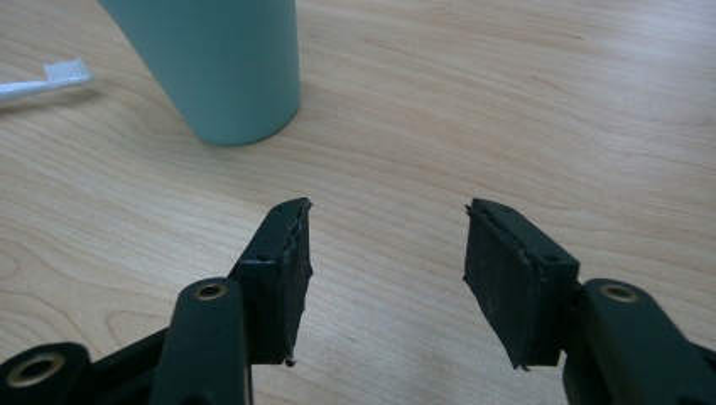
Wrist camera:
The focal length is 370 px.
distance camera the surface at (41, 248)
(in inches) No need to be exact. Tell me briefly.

From where the picture was taken, the surface at (41, 248) is about 7 inches away.

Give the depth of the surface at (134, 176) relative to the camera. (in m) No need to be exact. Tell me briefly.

The distance from the camera to the surface at (134, 176) is 0.19 metres.

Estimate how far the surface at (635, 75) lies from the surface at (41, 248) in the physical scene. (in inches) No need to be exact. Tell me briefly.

As the crow flies, the surface at (41, 248) to the surface at (635, 75) is 13 inches.

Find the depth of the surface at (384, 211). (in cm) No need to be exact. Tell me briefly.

Seen from the camera, the surface at (384, 211) lies at a depth of 17 centimetres.

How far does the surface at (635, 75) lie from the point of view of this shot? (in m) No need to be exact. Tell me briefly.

The camera sees the surface at (635, 75) at a depth of 0.23 metres.

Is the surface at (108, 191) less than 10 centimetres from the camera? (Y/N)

N

